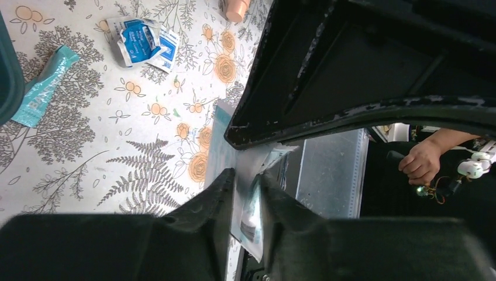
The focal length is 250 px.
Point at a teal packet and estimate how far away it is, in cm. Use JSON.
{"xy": [28, 115], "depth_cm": 20.1}
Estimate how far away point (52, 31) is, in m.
0.215
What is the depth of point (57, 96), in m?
0.220
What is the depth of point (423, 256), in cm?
3.0
